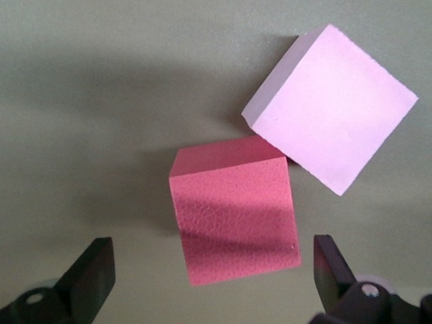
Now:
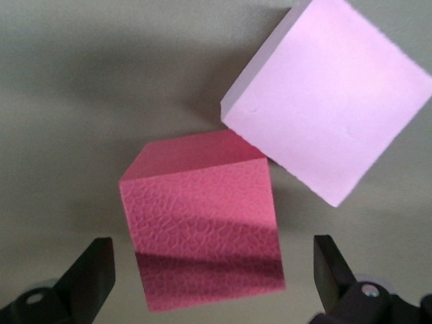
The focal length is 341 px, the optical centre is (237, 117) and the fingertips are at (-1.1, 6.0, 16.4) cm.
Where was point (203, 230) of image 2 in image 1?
[235, 216]
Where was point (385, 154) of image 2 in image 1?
[378, 155]
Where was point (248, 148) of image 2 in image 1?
[270, 149]
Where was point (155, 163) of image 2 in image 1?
[194, 163]
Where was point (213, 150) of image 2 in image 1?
[240, 152]
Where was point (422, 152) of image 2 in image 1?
[410, 154]
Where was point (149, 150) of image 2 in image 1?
[184, 154]
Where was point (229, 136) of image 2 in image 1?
[250, 142]
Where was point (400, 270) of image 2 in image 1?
[394, 257]
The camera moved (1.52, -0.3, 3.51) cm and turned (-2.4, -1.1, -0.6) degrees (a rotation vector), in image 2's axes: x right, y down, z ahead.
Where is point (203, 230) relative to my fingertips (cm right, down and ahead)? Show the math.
Same point in image 1: (235, 216)
Lens distortion: small
Corrected for the turn = (235, 216) rotated by (2.4, 1.1, 0.6) degrees = (241, 201)
Parallax in x = 241 - 203 = 38 px
Pixels from centre = 241 - 237 = 4 px
Depth = (focal length × move right - pixels from centre × move ahead) / parallax = (341 × 1.52 - 4 × 3.51) / 38 = (518.32 - 14.04) / 38 = 504.28 / 38 = 13.3 cm
Right of the camera = (x - centre x) × depth / focal length = (203 - 237) × 13.3 / 341 = -1.3 cm
Down from the camera = (y - centre y) × depth / focal length = (230 - 117) × 13.3 / 341 = 4.4 cm
From the fingertips = (right, down, depth) - fingertips = (-1.3, 4.4, 13.3) - (-1.1, 6.0, 16.4) = (-0.2, -1.6, -3.1) cm
Would the fingertips close on that exact spot? no
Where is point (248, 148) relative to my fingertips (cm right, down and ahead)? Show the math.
Same point in image 1: (270, 149)
Lens distortion: small
Corrected for the turn = (270, 149) rotated by (2.4, 1.1, 0.6) degrees = (276, 135)
Parallax in x = 276 - 248 = 28 px
Pixels from centre = 276 - 237 = 39 px
Depth = (focal length × move right - pixels from centre × move ahead) / parallax = (341 × 1.52 - 39 × 3.51) / 28 = (518.32 - 136.89) / 28 = 381.43 / 28 = 13.6 cm
Right of the camera = (x - centre x) × depth / focal length = (248 - 237) × 13.6 / 341 = 0.4 cm
Down from the camera = (y - centre y) × depth / focal length = (148 - 117) × 13.6 / 341 = 1.2 cm
From the fingertips = (right, down, depth) - fingertips = (0.4, 1.2, 13.6) - (-1.1, 6.0, 16.4) = (1.5, -4.8, -2.8) cm
Would the fingertips close on that exact spot? no
